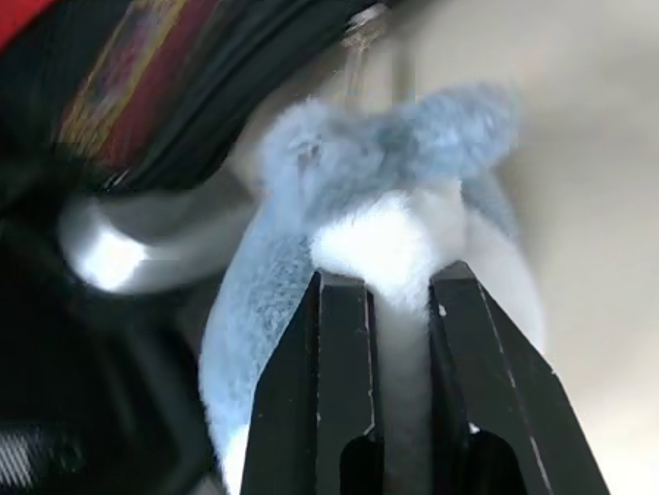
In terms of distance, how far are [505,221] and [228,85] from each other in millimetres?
95

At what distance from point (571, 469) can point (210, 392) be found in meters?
0.070

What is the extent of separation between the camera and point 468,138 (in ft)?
0.267

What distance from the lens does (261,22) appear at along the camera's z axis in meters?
0.155

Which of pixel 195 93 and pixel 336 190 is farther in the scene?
pixel 195 93

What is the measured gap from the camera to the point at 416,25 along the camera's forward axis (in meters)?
0.158

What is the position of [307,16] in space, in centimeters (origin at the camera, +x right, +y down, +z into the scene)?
(-0.6, -6.2, 15.2)

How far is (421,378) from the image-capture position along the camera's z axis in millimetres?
76

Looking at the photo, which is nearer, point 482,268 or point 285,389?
point 285,389

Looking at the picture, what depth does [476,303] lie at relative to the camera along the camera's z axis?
75mm

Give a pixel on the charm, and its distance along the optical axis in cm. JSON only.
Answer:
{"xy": [386, 213], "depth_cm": 7.9}

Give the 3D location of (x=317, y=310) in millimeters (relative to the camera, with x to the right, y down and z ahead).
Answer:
(-2, 8, 75)

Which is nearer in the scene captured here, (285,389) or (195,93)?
(285,389)

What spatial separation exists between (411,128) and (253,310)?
0.041m

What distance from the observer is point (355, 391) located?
0.064 m

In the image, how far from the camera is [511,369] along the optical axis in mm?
68

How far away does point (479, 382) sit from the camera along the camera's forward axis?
0.218 feet

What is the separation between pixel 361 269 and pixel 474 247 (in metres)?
0.021
